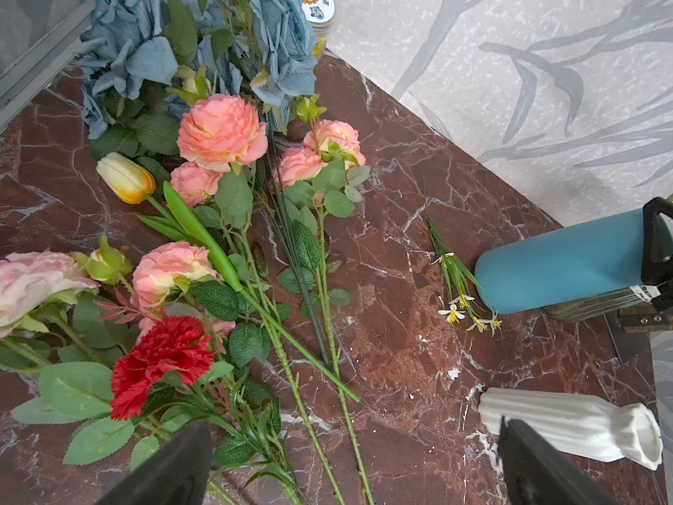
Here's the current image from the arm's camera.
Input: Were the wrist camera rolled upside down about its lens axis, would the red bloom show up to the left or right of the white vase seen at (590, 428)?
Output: Right
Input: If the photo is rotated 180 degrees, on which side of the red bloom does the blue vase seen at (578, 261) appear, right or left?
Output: Left
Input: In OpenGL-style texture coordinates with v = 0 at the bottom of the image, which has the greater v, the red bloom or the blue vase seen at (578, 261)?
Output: The blue vase
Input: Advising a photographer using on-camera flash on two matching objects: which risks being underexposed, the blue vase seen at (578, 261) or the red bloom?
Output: The blue vase
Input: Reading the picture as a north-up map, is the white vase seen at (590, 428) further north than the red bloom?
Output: No
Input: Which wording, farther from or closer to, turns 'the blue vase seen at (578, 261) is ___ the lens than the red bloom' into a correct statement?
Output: Farther from
